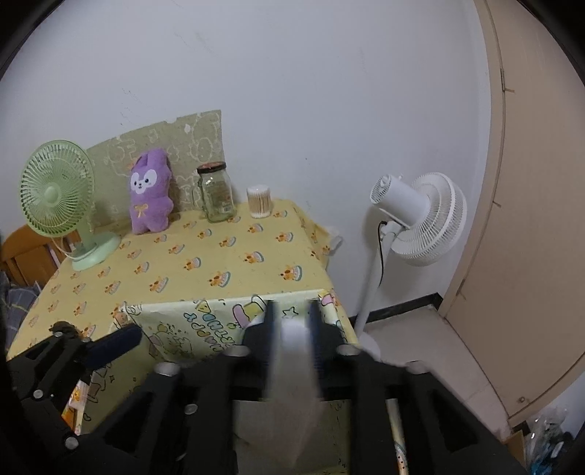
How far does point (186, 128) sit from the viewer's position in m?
0.493

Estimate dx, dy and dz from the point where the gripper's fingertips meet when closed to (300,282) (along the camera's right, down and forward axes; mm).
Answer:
(14, 12, 211)

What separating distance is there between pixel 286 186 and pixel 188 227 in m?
0.297

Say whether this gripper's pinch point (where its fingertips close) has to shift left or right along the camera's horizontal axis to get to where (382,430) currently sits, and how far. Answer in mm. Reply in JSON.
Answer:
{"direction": "right", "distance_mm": 23}

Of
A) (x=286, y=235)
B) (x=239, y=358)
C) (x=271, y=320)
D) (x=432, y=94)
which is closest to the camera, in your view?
(x=239, y=358)

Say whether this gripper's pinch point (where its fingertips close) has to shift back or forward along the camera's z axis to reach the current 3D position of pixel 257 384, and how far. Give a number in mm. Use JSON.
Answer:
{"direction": "back", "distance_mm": 60}

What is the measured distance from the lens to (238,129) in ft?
1.727

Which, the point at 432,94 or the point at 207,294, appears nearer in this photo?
the point at 207,294

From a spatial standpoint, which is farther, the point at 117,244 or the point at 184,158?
the point at 184,158

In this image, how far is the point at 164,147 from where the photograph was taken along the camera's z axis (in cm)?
50.4

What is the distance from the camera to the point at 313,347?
8.9 cm

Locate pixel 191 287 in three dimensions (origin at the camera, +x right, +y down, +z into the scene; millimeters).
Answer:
(-160, 60, 336)

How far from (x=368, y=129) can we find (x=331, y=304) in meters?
0.609

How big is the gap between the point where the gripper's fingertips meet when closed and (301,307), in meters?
0.057

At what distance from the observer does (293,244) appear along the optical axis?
432 millimetres

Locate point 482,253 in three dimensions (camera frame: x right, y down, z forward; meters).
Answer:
(0.882, 0.012, 0.756)

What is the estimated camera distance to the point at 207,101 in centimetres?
46.5

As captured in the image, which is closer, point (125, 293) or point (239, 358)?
point (239, 358)

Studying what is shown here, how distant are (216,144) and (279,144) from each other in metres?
0.171

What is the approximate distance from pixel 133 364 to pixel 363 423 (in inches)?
8.05

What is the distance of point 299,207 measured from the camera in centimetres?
67.8

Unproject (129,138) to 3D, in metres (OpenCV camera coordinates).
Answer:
(-0.457, -0.319, 0.458)

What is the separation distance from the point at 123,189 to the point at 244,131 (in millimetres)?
409

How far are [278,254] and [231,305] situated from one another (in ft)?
0.776

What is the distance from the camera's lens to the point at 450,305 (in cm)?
100.6

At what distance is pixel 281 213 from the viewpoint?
558mm

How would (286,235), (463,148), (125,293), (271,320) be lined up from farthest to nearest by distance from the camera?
1. (463,148)
2. (286,235)
3. (125,293)
4. (271,320)
